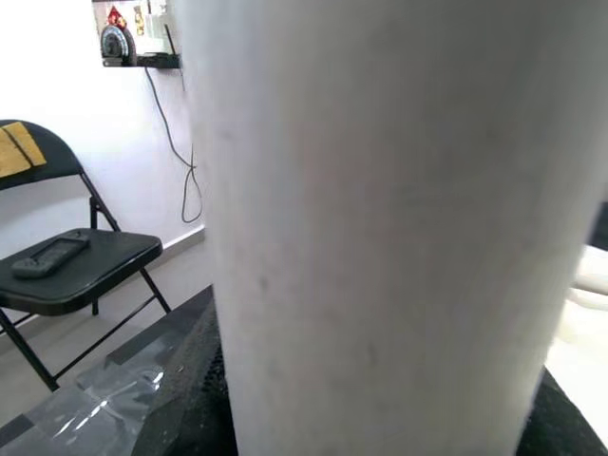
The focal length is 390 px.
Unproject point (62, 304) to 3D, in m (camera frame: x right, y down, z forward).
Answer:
(-0.493, 0.166, 0.778)

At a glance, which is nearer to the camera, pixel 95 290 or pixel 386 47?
pixel 386 47

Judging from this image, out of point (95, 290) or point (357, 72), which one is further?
point (95, 290)

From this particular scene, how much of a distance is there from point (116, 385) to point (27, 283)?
0.763 meters

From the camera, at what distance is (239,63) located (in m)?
0.044

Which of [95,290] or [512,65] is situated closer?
[512,65]

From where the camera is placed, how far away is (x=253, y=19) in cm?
4.2

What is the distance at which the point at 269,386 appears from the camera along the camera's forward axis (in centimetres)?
6.0

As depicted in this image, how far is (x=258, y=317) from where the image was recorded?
0.056 m

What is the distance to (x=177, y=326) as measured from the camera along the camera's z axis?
26.3 cm

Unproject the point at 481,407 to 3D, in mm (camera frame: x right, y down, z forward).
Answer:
(27, 28, 59)

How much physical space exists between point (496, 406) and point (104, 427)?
204 millimetres

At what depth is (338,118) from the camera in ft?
0.138

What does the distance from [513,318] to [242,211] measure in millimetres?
40

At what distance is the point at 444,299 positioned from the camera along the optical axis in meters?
0.049

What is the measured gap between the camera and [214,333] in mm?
69

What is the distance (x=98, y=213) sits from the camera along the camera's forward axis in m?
1.033

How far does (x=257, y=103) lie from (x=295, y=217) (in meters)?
0.014

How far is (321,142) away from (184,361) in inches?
1.78

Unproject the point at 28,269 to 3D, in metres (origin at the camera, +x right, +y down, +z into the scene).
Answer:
(-0.595, 0.100, 0.826)
